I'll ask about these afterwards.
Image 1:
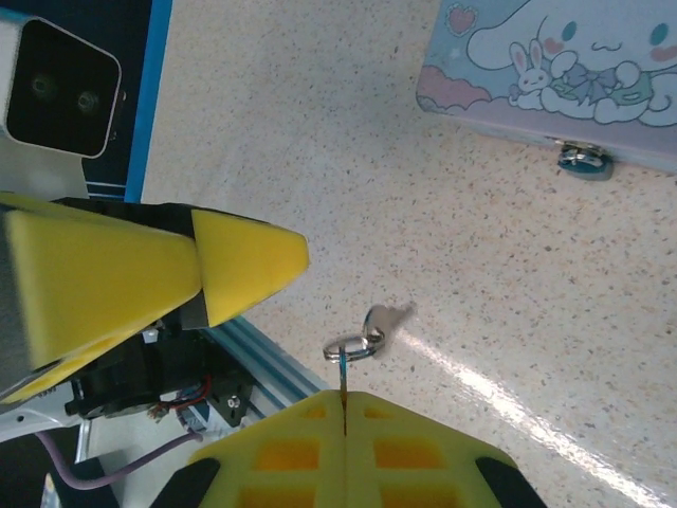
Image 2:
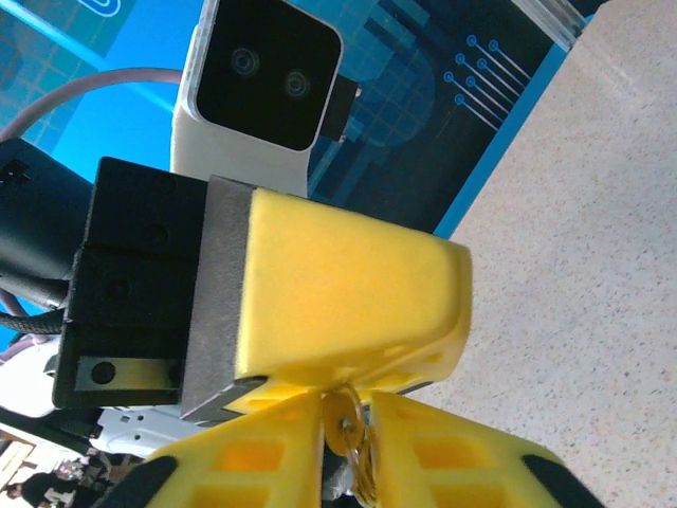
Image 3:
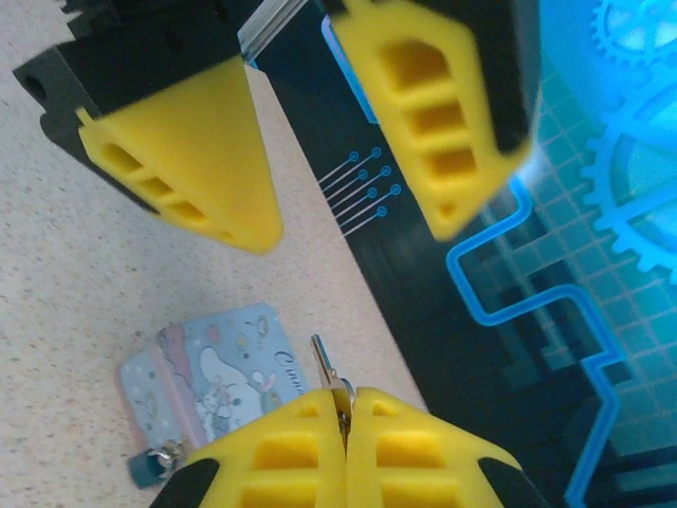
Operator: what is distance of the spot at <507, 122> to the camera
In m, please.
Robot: 0.070
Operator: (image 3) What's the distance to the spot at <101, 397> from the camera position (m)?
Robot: 0.319
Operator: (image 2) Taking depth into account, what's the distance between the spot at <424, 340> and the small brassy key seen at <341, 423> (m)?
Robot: 0.030
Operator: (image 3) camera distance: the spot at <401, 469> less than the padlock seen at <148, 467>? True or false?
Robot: true
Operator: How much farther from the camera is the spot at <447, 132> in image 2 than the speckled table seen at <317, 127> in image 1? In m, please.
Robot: 0.361
